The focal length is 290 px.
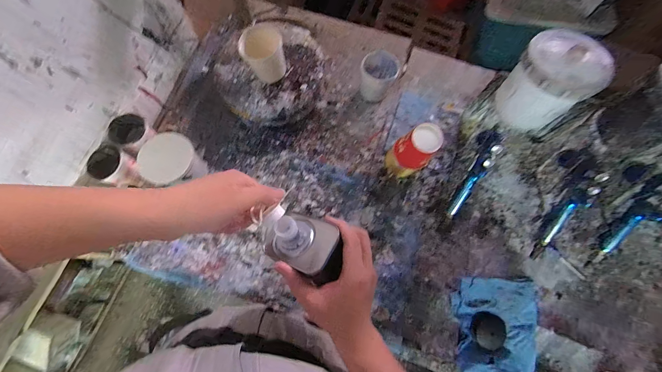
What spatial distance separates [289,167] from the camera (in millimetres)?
614

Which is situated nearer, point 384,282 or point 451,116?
point 384,282

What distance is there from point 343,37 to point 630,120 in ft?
1.792

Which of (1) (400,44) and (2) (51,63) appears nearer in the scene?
(2) (51,63)

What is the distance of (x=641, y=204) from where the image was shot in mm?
481

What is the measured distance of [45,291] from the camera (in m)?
0.920

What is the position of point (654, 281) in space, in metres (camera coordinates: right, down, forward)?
(0.621, 0.184, 0.554)

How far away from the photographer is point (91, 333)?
1.212 metres

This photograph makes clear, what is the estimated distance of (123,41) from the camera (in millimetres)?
514

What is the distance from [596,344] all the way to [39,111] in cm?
100.7

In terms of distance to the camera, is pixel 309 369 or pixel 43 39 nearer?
pixel 309 369

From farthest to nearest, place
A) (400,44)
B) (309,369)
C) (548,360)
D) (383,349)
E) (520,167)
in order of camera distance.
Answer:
(400,44), (520,167), (548,360), (383,349), (309,369)

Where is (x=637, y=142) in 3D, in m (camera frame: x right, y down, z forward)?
(0.402, -0.057, 0.379)

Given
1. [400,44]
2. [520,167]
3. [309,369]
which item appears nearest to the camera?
[309,369]

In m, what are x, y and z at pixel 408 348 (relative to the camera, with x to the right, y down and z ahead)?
(0.139, 0.292, 0.519)

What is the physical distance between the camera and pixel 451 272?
21.04 inches

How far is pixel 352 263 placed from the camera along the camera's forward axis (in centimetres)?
35.0

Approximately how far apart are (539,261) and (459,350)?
23.8 cm

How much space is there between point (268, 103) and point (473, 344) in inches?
23.25

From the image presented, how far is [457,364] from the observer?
505 mm

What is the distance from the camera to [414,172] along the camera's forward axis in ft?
2.006

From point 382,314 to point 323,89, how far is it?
0.491m

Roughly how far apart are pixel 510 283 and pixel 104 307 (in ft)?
4.980
